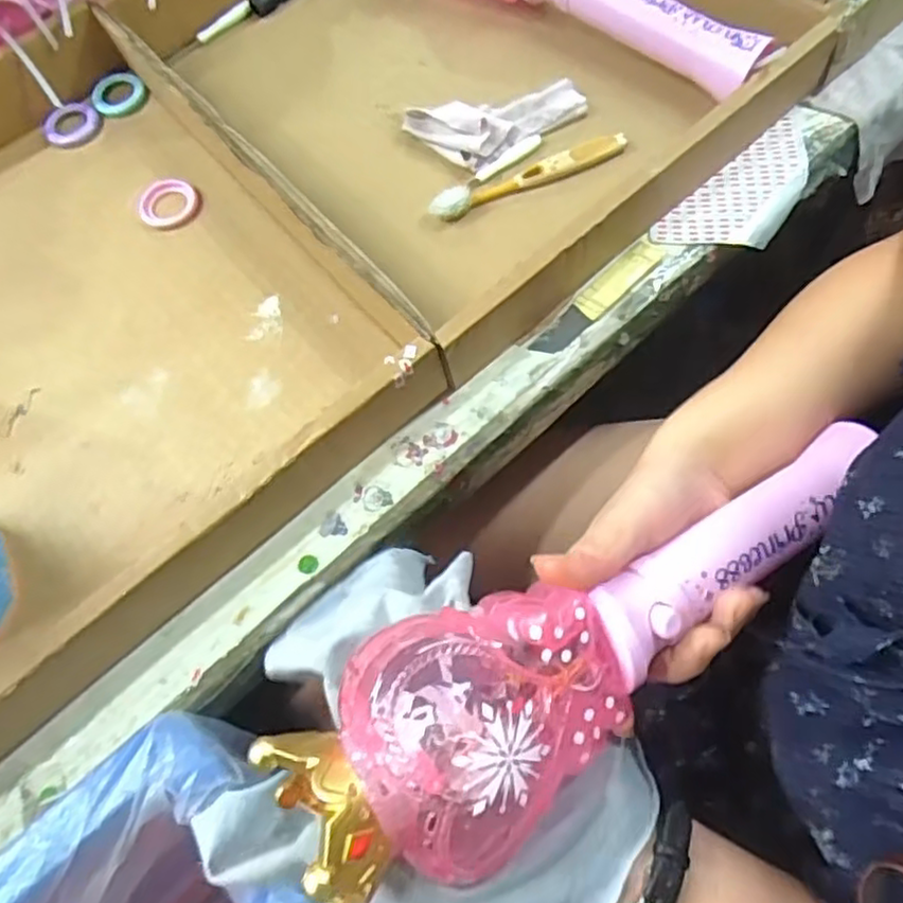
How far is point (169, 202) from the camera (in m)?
0.48
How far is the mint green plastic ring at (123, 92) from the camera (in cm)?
51.9
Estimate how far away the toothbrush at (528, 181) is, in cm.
47.7
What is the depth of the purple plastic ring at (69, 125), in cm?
51.0
